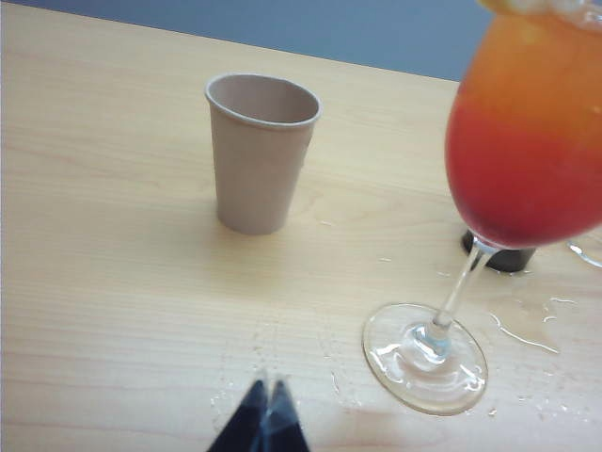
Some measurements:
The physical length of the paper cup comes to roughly 0.111 m.
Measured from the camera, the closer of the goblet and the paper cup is the goblet.
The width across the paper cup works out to 0.061 m.
